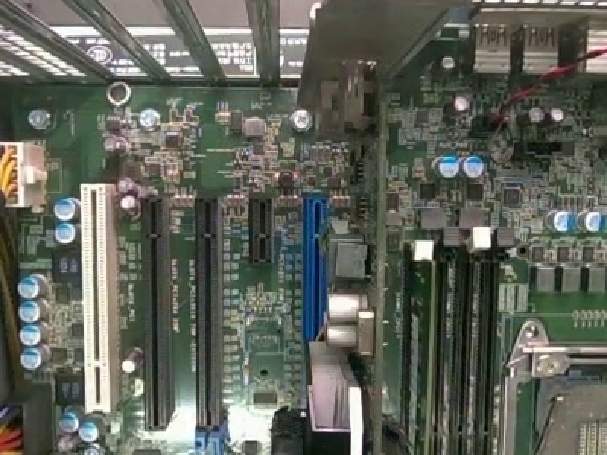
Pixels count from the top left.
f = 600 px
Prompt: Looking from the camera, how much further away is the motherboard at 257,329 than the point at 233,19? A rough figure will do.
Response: ~85 mm

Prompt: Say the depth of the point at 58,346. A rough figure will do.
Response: ~232 mm

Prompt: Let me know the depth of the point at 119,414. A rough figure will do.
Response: ~234 mm

